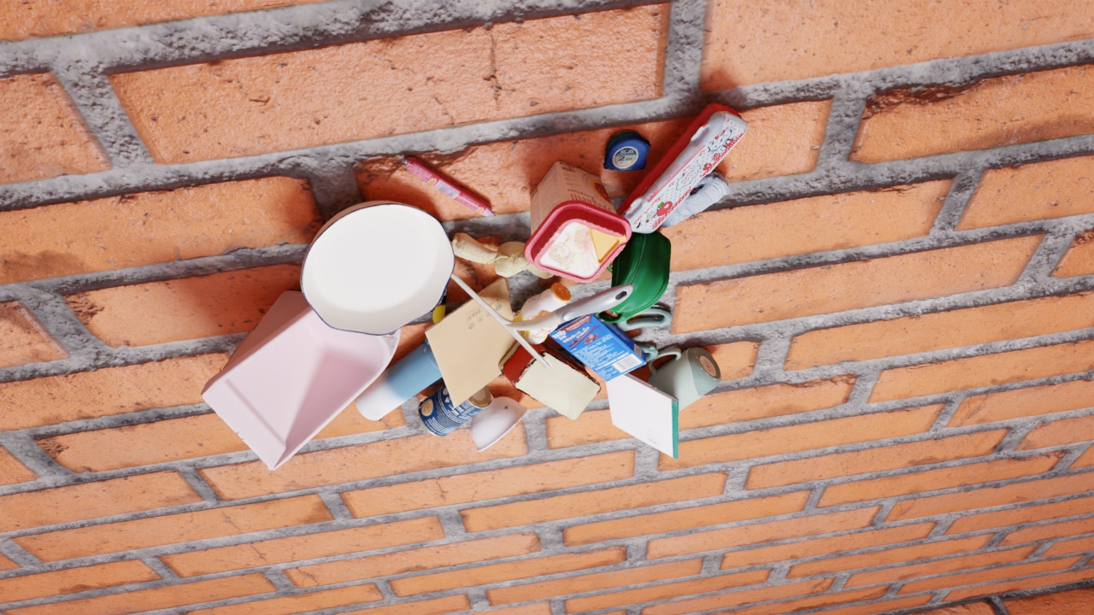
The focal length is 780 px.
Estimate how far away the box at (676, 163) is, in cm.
101.1
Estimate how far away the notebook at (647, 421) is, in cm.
143.1
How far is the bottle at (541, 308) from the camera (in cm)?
121.0
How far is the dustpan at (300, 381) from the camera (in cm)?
113.4
